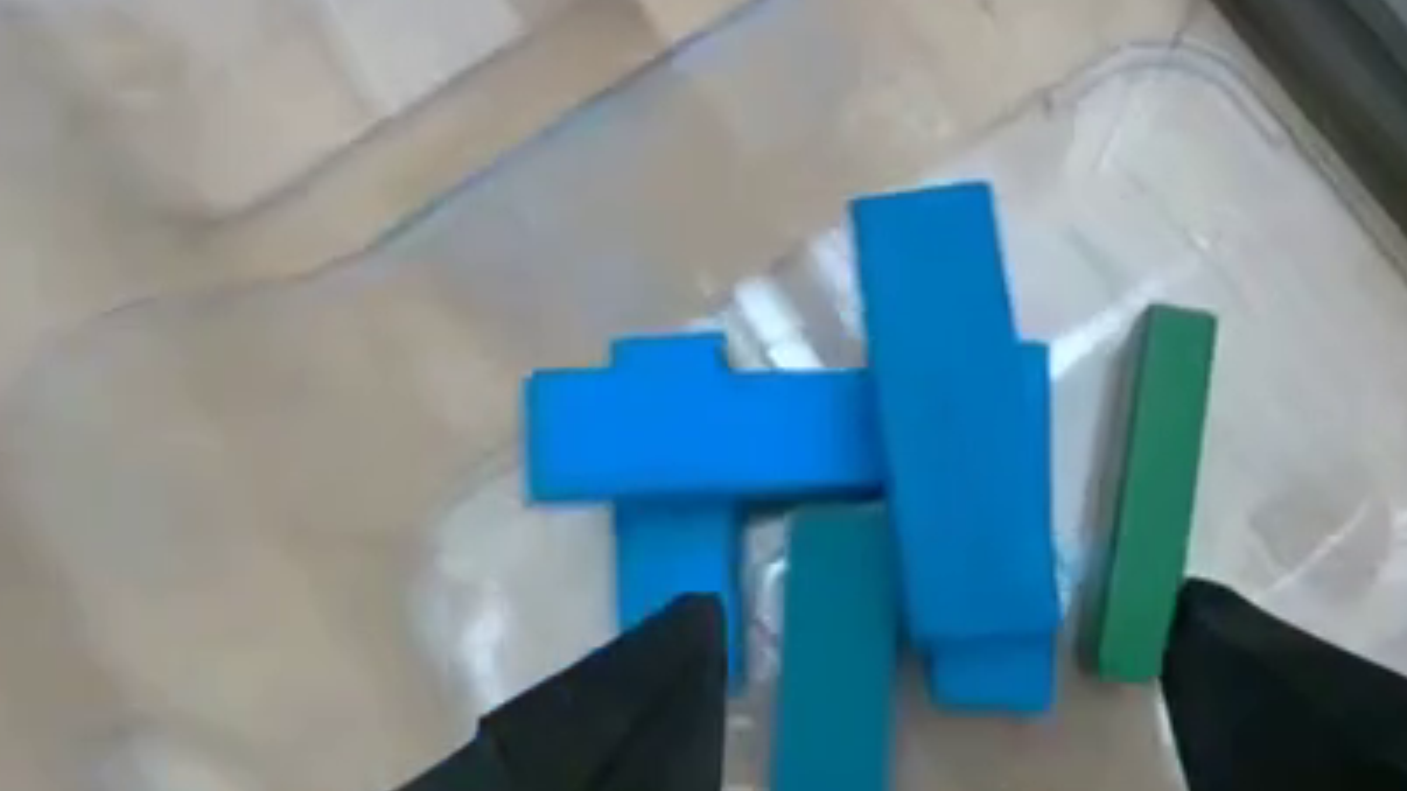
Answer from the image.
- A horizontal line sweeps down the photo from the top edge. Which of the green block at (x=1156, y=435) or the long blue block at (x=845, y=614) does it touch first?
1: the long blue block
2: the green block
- 2
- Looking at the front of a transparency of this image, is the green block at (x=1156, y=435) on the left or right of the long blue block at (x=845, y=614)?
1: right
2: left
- 1
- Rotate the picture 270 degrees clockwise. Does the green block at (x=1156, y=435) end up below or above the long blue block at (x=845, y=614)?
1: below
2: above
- 2
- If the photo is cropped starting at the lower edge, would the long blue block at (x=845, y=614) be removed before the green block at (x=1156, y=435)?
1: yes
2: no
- 1
